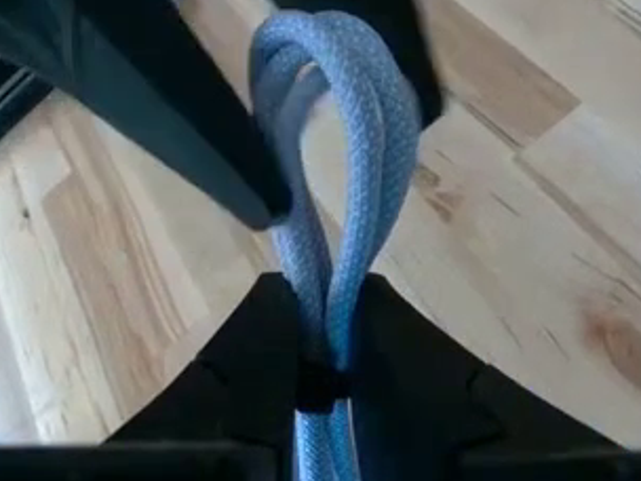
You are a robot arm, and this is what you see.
What's nearer the camera in this picture, pixel (159,298) or pixel (87,119)? Pixel (159,298)
Could you estimate how far pixel (344,277) is from the camera (millimeters)? About 89 mm
What's the z-distance of pixel (553,22) from the camera (millimeters)? About 360 mm
